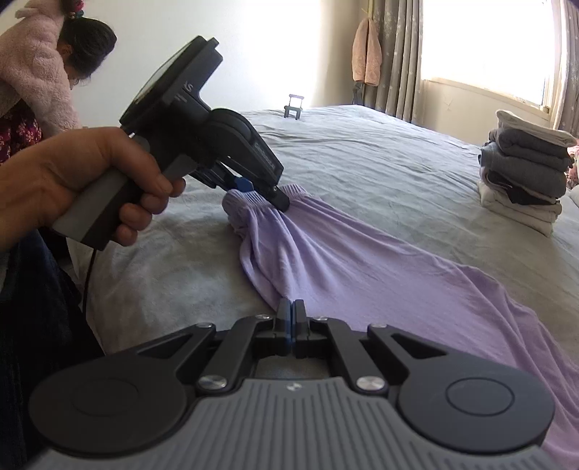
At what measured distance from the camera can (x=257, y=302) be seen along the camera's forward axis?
0.189 metres

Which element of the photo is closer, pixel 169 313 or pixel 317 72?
pixel 169 313

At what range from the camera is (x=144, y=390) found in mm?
48

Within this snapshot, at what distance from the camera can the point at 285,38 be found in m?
1.678

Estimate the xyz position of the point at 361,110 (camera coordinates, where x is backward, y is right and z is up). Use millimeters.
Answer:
(-1491, 433, 801)

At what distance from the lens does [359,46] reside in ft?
6.457

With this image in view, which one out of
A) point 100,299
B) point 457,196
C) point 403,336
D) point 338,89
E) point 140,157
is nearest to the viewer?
point 403,336

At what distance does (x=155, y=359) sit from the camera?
60 mm

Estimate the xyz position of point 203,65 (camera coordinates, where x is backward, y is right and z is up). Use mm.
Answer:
(-163, -66, 131)

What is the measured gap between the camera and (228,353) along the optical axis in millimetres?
69

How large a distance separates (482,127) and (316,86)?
5.151ft

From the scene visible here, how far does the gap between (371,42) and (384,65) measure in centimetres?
27.3

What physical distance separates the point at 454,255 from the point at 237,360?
278 mm

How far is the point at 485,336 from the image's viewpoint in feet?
0.515

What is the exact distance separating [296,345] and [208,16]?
196.6 cm

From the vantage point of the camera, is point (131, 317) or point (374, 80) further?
point (374, 80)

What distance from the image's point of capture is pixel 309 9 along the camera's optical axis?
1.639m

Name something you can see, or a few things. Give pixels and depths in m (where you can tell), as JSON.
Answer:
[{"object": "pink fleece", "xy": [33, 69]}, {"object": "small black stand", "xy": [295, 107], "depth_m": 1.057}, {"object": "curtained window", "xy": [485, 47]}]
